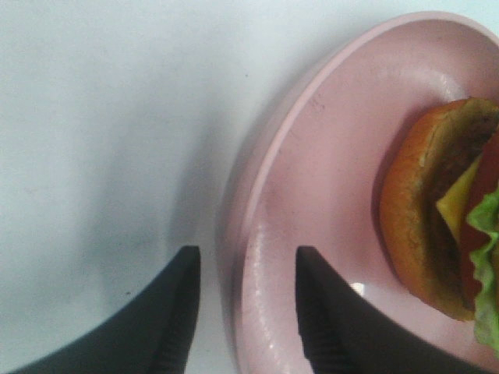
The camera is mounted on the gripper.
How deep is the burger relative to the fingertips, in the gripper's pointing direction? 1.2 in
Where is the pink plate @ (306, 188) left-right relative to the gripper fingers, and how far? 0.9 in right
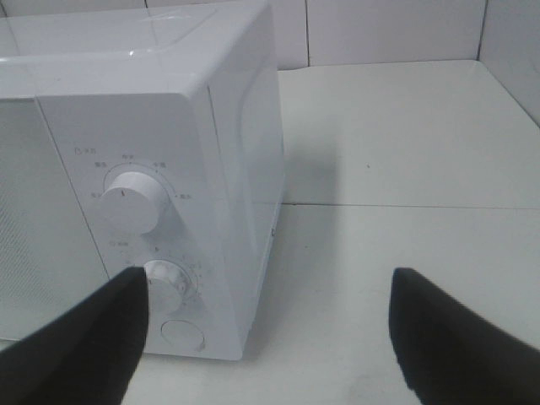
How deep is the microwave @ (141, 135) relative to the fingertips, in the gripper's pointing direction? 5.6 in
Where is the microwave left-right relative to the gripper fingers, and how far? 2.9 in left
